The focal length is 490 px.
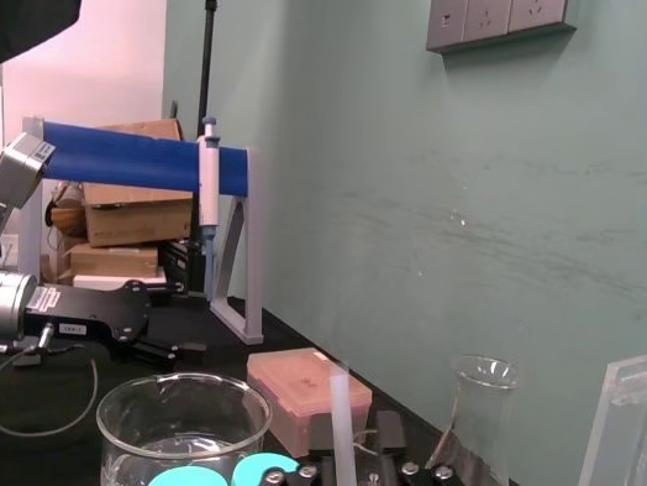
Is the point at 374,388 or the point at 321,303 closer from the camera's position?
the point at 374,388

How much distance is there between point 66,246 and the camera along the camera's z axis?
2083 millimetres

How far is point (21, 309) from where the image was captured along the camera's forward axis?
0.389 meters

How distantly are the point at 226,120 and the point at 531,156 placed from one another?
4.178 feet

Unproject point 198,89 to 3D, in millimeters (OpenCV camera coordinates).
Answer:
(-542, -663, 2121)

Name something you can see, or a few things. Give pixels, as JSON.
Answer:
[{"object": "stirring rod", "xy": [342, 440]}]

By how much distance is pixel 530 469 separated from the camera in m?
0.713

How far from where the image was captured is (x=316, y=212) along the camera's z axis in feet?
4.050

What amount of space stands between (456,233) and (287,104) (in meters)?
0.731

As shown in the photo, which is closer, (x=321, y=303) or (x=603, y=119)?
(x=603, y=119)

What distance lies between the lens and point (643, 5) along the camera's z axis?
0.597 m

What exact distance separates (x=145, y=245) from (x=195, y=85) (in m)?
0.759

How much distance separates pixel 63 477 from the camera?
1.226ft

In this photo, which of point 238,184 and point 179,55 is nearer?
point 238,184

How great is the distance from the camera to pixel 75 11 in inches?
46.24

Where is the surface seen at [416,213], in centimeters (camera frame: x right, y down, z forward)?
(17.8, -5.6, 93.0)

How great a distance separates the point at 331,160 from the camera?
46.52 inches

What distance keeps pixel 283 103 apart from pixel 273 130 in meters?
0.090
